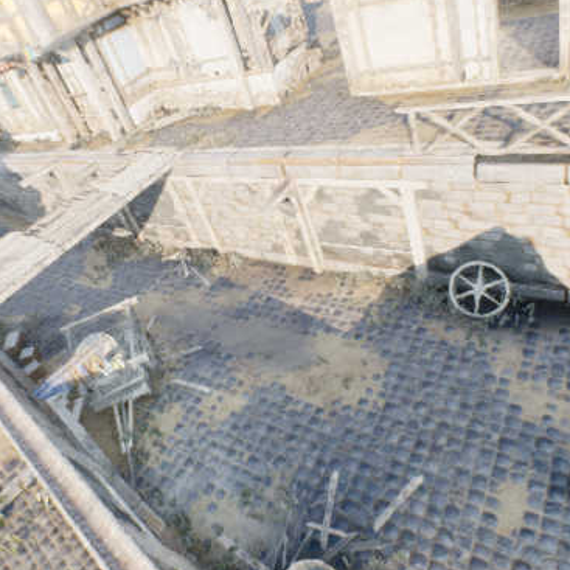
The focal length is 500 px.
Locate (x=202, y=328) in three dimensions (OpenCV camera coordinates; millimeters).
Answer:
(-2225, 1076, 13307)

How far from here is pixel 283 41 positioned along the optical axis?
49.6 feet

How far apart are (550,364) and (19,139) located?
21.4m

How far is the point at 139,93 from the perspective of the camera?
54.4ft

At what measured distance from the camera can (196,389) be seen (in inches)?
466

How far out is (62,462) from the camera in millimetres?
6908

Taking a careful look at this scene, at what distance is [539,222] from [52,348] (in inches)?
509

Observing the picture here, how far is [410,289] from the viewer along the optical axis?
12022 millimetres

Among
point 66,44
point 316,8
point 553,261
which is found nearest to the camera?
point 553,261

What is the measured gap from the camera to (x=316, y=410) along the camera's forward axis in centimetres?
1057

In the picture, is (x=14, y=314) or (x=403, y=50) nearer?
(x=403, y=50)

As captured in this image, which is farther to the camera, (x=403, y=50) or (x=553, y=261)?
(x=403, y=50)

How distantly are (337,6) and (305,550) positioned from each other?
1182cm

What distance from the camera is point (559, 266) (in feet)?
34.0

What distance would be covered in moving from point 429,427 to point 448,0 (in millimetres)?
9064

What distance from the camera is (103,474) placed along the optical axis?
988cm

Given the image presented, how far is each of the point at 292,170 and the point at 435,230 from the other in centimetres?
348

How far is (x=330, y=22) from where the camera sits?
20.7m

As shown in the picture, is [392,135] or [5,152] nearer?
[392,135]

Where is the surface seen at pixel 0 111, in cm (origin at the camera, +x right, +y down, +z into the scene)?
(-1263, -772, 2009)

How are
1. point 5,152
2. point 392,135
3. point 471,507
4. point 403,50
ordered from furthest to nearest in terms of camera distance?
point 5,152
point 403,50
point 392,135
point 471,507

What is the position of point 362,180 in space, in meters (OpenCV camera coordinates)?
(1.68, -2.35, 10.94)

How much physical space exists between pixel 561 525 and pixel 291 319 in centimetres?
646
